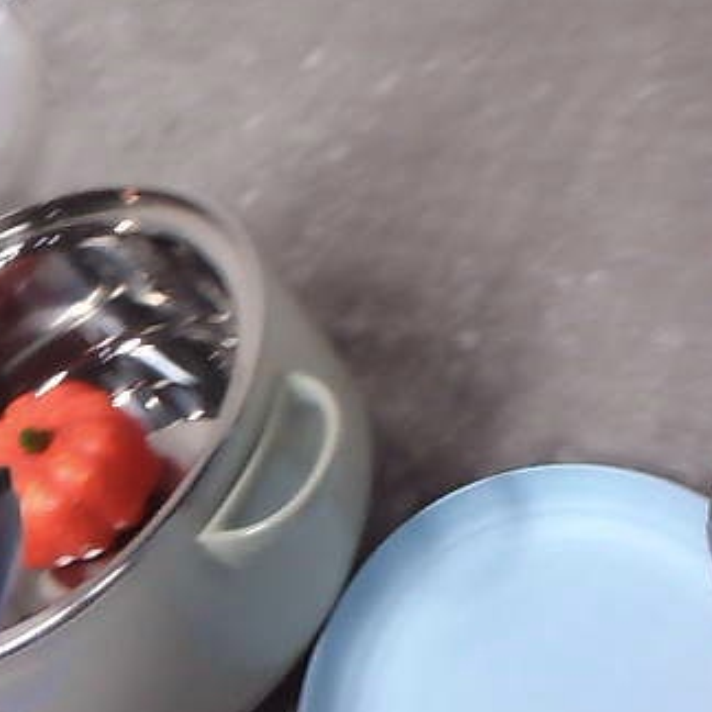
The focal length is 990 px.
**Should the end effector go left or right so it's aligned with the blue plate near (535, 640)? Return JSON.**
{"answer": "right"}

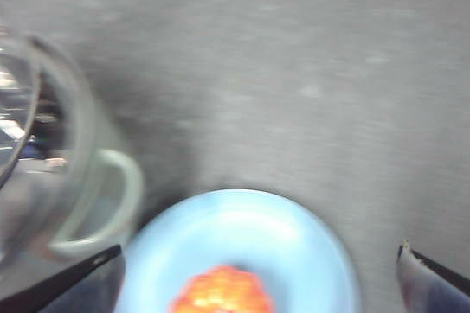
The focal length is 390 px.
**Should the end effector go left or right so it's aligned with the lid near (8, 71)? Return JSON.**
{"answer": "left"}

